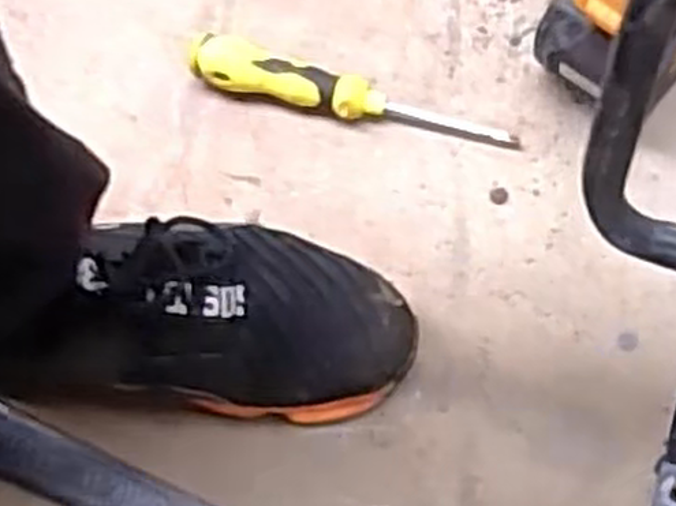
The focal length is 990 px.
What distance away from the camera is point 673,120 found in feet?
1.93

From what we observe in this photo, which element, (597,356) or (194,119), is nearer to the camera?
(597,356)

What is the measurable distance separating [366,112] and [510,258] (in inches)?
4.92

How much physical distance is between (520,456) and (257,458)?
15.0cm

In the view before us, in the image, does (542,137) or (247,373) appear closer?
(247,373)

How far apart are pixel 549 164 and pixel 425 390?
15.7cm

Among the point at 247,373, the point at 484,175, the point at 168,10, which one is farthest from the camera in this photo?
the point at 168,10

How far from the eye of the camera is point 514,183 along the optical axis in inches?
23.38

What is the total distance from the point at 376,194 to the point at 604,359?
0.17 metres

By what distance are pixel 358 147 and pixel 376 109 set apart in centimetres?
2.7

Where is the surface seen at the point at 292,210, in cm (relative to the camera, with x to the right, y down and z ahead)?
(-2.6, -2.6, 61.2)

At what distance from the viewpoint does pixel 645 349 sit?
0.55 meters

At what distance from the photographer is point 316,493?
56.5 cm

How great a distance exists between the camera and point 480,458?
0.55m

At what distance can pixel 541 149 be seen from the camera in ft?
1.96

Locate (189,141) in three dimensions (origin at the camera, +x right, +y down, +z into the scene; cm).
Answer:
(-9.0, -6.9, 63.4)

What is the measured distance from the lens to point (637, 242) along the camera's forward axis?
0.38m

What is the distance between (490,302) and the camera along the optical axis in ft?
1.89

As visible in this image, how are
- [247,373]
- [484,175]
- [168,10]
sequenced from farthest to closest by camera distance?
[168,10] > [484,175] > [247,373]

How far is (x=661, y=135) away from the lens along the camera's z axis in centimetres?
58.8

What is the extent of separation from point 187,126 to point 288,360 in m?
0.19

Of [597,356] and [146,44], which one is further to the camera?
[146,44]

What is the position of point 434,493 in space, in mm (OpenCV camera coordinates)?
(54, 134, 552)
